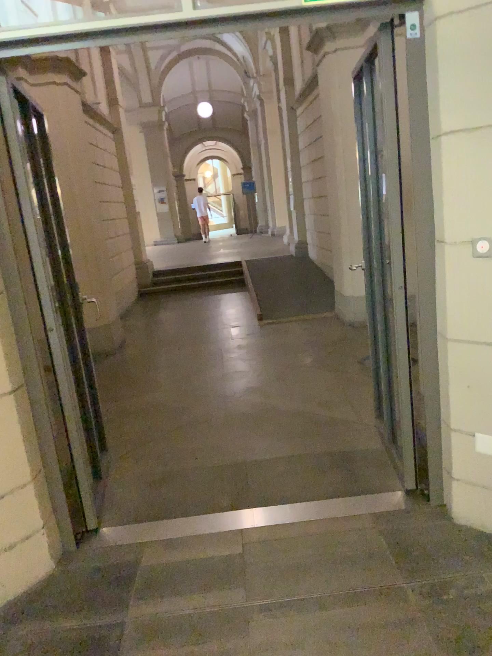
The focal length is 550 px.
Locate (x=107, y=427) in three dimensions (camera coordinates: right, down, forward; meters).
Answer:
(-0.99, 0.72, 3.88)

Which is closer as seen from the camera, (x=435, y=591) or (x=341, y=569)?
(x=435, y=591)

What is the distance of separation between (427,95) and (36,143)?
68.0 inches

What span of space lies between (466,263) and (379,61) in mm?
983

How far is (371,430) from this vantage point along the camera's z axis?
3396 millimetres

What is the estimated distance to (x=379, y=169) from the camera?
2.53m

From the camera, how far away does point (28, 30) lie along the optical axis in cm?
205

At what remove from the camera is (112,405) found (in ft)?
14.4

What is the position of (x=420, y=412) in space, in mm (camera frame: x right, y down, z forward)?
(795, 397, 2506)

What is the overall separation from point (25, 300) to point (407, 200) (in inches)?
65.5

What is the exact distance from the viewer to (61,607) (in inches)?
84.6

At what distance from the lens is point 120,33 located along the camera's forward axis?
81.9 inches

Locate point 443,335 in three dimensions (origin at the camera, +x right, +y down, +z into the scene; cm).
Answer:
(80, 4, 224)

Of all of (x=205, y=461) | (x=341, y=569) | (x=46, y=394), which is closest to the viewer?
(x=341, y=569)

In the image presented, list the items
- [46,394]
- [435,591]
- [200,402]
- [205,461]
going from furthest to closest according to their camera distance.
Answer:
[200,402]
[205,461]
[46,394]
[435,591]

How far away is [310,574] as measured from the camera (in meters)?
2.18

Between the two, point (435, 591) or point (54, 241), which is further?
point (54, 241)

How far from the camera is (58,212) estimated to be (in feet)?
9.49

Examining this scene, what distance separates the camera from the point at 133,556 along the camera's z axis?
2.41 m

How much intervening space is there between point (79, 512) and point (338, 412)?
6.16 feet

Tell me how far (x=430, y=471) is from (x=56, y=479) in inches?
67.4

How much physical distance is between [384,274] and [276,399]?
174cm
